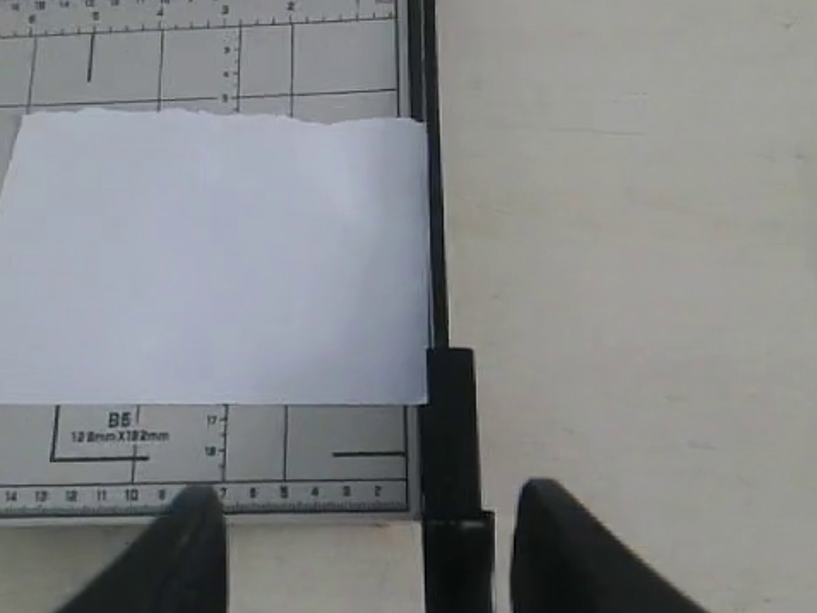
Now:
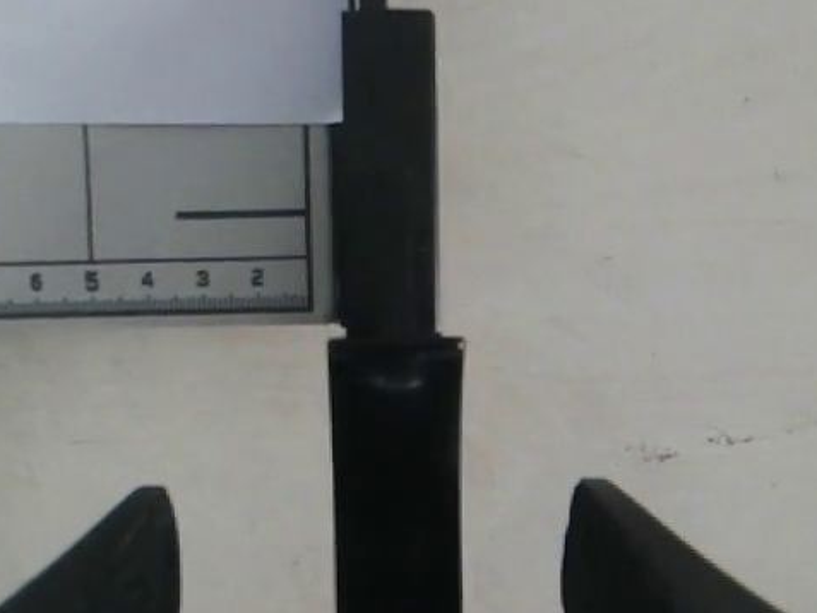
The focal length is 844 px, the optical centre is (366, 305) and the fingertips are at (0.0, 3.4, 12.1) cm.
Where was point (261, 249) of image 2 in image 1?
[379, 474]
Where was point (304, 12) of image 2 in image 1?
[401, 347]
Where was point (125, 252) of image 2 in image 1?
[303, 475]
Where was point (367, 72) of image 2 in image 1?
[439, 378]
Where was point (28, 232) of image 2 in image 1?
[251, 463]
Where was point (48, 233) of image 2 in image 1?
[262, 464]
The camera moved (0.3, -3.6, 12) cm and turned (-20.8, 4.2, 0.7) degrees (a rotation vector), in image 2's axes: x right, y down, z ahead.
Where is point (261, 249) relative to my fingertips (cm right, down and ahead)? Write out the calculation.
Match in image 1: (379, 474)
Lens distortion: small
Without the rotation = (379, 474) rotated by (20.8, -4.2, -0.7) degrees = (317, 164)
Parallax in y = 164 - 249 = -85 px
Pixels from centre = 164 - 305 = -141 px
Depth = (focal length * move down - pixels from centre * move ahead) / parallax = (844 * (-3.6) - (-141) * 12) / (-85) = (-3038.4 - (-1692)) / (-85) = -1346.4 / (-85) = 15.8 cm
Right of the camera = (x - centre x) * depth / focal length = (261 - 366) * 15.8 / 844 = -2.0 cm
Down from the camera = (y - centre y) * depth / focal length = (249 - 305) * 15.8 / 844 = -1.0 cm
Offset = (right, down, depth) - fingertips = (-2.0, -1.0, 15.8) - (0.0, 3.4, 12.1) = (-2.0, -4.4, 3.7) cm
Between the fingers? no
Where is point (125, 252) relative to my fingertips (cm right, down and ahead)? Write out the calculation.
Match in image 1: (303, 475)
Lens distortion: small
Without the rotation = (303, 475) rotated by (20.8, -4.2, -0.7) degrees = (240, 166)
Parallax in x = 240 - 125 = 115 px
Pixels from centre = 240 - 366 = -126 px
Depth = (focal length * move right - pixels from centre * move ahead) / parallax = (844 * 0.3 - (-126) * 12) / 115 = (253.2 - (-1512)) / 115 = 1765.2 / 115 = 15.3 cm
Right of the camera = (x - centre x) * depth / focal length = (125 - 366) * 15.3 / 844 = -4.4 cm
Down from the camera = (y - centre y) * depth / focal length = (252 - 305) * 15.3 / 844 = -1.0 cm
Offset = (right, down, depth) - fingertips = (-4.4, -1.0, 15.3) - (0.0, 3.4, 12.1) = (-4.4, -4.4, 3.2) cm
Between the fingers? no
